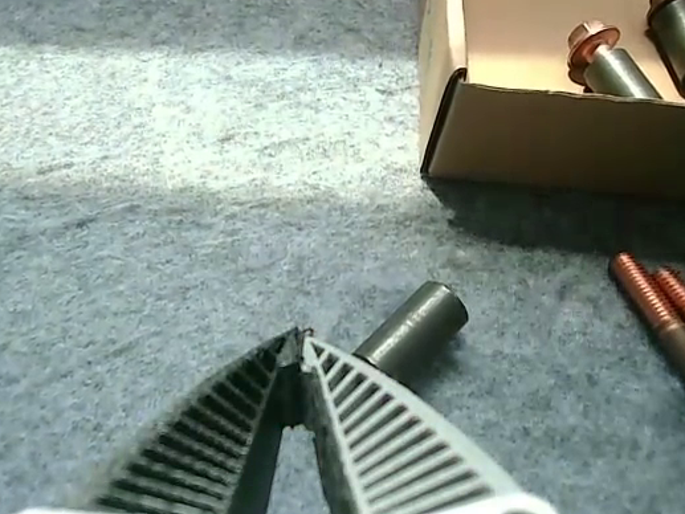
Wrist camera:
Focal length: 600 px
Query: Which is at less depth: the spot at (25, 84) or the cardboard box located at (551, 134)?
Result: the cardboard box located at (551, 134)
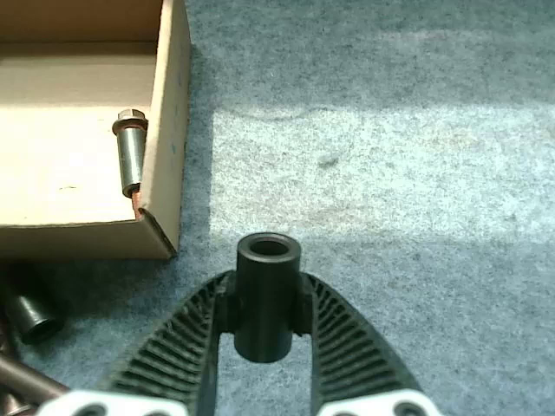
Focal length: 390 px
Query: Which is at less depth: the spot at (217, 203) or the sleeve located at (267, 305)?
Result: the sleeve located at (267, 305)
